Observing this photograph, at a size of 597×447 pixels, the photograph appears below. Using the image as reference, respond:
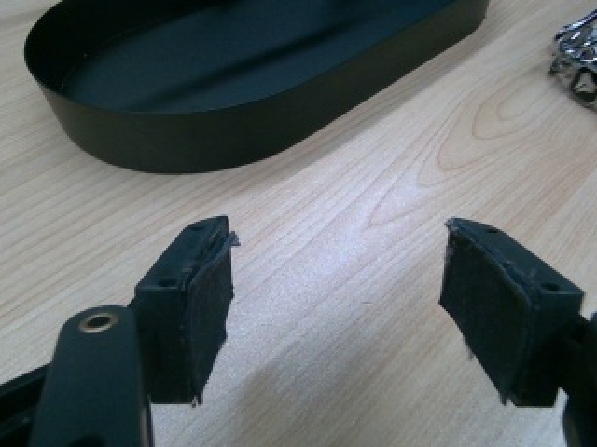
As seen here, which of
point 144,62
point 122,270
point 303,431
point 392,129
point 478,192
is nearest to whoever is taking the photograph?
point 303,431

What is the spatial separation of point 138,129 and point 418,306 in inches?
4.82

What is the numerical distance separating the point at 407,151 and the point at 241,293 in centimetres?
9.8

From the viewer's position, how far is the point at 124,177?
17.2 cm

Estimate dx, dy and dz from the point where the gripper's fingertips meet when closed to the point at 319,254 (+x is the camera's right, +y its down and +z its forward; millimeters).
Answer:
(-2, 3, 32)

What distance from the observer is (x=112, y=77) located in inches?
8.57

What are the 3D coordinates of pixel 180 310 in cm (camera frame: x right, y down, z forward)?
(-2.0, 1.5, 6.9)

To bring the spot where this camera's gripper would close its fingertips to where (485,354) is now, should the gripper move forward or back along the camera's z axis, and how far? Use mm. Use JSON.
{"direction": "back", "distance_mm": 32}

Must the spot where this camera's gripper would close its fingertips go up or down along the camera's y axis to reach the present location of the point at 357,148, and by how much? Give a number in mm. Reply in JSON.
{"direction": "up", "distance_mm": 42}

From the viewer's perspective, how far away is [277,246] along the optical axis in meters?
0.148

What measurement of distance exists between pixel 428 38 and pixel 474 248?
6.80 inches

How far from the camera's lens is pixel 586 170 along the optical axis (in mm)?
172

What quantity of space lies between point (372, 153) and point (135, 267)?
0.108 meters

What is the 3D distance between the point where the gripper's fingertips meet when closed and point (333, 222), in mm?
42

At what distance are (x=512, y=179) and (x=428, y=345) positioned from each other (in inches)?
3.45

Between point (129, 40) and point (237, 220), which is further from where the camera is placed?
point (129, 40)

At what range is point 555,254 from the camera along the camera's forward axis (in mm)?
144

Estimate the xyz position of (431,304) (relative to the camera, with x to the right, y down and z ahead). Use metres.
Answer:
(0.044, 0.027, 0.132)

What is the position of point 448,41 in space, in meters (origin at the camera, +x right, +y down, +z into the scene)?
(0.088, -0.106, 0.235)

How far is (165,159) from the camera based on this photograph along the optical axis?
0.549 ft

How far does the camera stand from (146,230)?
15.4cm

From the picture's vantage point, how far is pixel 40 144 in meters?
0.187

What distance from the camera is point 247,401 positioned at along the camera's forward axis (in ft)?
0.372

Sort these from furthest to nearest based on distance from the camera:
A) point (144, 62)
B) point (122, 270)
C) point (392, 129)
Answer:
1. point (144, 62)
2. point (392, 129)
3. point (122, 270)

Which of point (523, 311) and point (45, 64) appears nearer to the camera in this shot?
point (523, 311)

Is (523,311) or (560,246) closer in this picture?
(523,311)
